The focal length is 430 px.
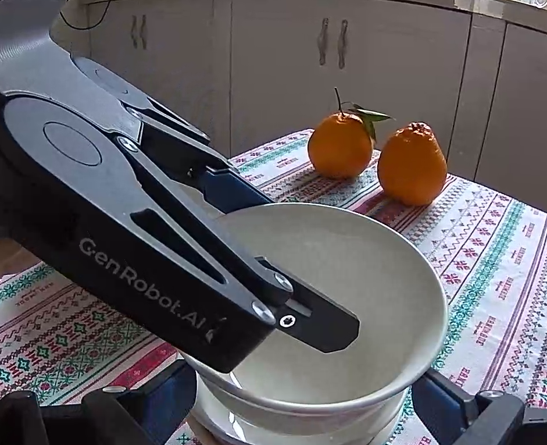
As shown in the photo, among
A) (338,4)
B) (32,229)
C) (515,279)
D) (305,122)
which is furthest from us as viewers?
(305,122)

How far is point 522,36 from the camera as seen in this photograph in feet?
2.76

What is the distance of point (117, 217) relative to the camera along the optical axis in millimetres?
83

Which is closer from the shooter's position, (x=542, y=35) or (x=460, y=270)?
(x=460, y=270)

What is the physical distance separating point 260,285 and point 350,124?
419mm

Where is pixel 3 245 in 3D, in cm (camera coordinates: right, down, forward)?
(-8.5, 0.5, 11.8)

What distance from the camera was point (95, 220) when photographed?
0.08 m

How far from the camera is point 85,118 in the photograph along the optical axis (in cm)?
11.3

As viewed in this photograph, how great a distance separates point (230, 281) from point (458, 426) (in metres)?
0.07

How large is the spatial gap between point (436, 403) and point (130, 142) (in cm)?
11.9

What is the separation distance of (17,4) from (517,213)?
1.795ft

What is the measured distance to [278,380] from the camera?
0.570 feet

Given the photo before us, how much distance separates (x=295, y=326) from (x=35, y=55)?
126 mm

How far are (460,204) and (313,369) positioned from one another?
1.279 feet

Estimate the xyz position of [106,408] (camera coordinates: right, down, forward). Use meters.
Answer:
(-0.039, 0.041, 0.086)

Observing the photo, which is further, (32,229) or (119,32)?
(119,32)

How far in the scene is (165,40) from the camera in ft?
4.91

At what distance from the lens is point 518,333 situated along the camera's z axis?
0.31 m

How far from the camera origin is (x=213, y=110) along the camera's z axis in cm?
150.8

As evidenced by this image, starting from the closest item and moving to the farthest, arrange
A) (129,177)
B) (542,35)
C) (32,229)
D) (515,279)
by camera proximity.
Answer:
(32,229) → (129,177) → (515,279) → (542,35)

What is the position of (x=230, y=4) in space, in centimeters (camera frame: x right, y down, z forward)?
(-14.8, -70.7, 127.6)

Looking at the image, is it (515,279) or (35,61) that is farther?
(515,279)

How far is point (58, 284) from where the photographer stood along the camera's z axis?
0.34 meters
